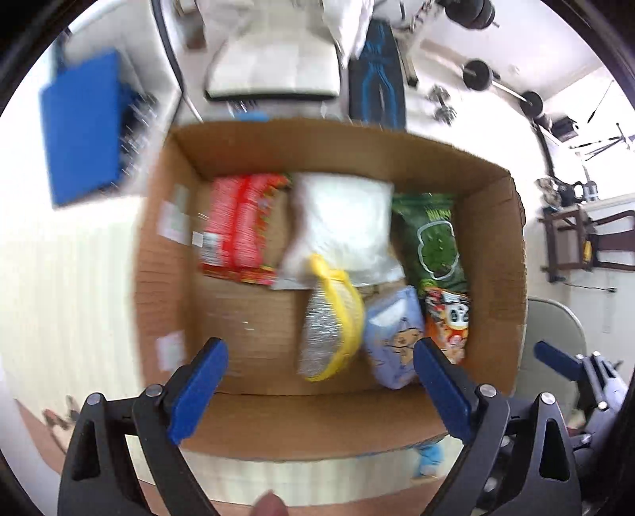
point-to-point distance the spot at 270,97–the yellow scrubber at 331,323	70.7 centimeters
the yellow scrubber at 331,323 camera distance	21.7 centimeters
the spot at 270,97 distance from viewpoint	59.7 centimeters
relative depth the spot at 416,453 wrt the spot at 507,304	6.8 centimeters
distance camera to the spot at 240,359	23.4 centimeters
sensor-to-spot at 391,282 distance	24.0 centimeters
